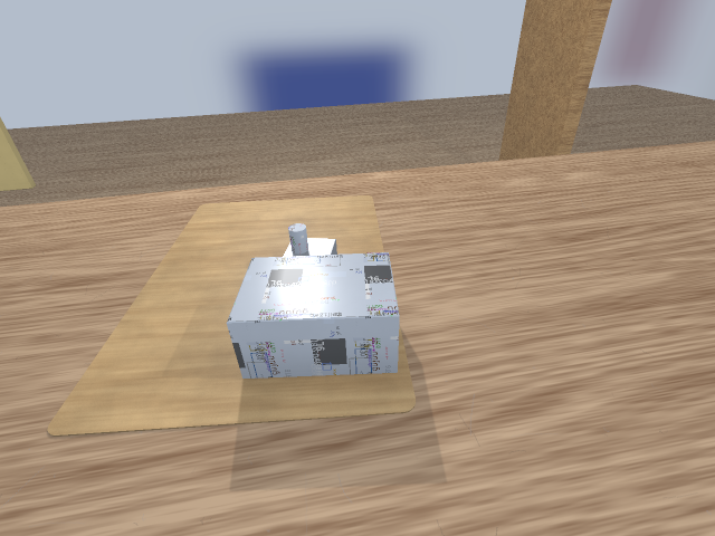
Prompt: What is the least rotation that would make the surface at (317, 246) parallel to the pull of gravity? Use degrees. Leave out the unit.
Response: 90

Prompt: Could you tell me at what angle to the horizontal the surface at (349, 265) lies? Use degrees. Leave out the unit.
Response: 0

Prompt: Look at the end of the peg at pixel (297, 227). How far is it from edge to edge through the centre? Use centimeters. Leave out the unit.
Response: 2

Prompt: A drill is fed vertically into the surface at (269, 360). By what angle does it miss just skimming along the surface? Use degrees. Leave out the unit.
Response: 0

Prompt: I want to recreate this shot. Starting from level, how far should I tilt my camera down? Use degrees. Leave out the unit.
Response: 34

